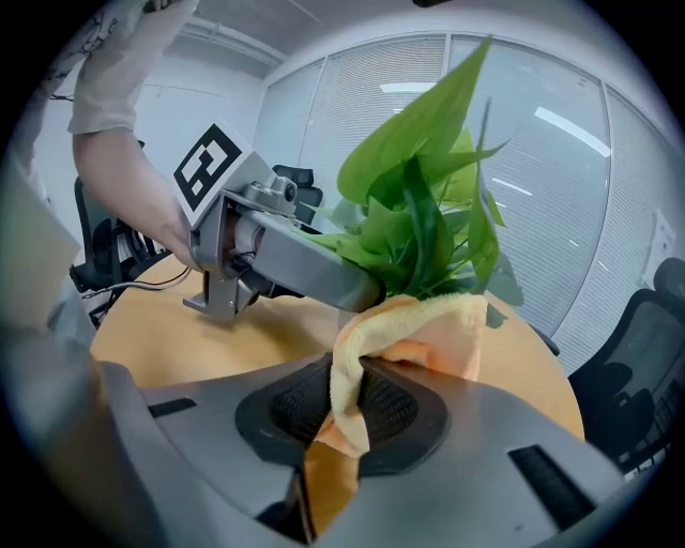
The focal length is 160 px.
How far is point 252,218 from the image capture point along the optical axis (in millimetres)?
91

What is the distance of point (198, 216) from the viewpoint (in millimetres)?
82

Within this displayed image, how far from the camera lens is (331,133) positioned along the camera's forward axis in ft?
3.307

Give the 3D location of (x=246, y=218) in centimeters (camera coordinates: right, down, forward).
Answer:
(-6.3, -3.5, 9.2)

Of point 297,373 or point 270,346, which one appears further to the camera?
point 270,346

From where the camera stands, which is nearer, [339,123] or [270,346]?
[270,346]

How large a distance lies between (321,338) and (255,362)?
8.4 centimetres

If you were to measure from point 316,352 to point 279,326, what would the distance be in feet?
0.199

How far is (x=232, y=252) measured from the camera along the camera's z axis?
10.0 cm

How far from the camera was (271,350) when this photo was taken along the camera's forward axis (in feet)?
0.539

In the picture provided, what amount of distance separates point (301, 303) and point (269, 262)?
16.9 centimetres

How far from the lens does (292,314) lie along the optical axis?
0.226m

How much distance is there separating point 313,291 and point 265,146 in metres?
2.180

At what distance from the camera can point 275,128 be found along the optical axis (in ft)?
4.349

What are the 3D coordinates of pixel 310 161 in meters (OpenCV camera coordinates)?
(-0.284, -0.928, 1.168)

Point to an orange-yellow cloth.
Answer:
(429, 333)

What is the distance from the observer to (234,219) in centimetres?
9.3
